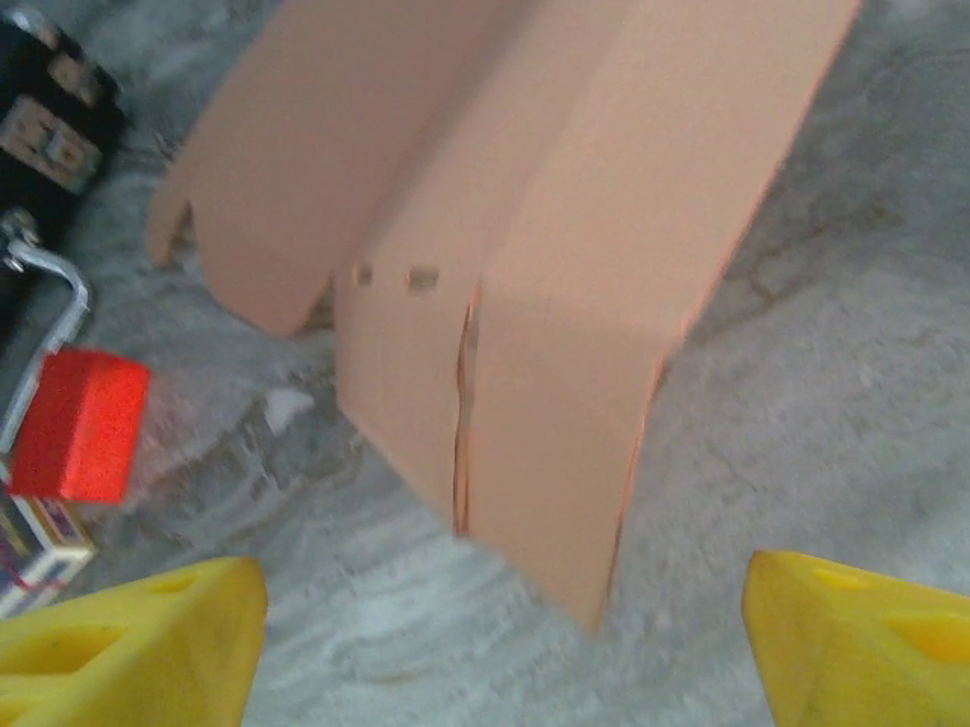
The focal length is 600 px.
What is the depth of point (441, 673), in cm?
20.3
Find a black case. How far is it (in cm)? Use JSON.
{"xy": [62, 124], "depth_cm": 27.9}
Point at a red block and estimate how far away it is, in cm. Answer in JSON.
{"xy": [79, 432], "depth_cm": 23.1}
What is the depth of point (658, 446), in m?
0.210
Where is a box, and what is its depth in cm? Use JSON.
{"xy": [46, 546], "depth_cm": 23.1}
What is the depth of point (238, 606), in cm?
8.5
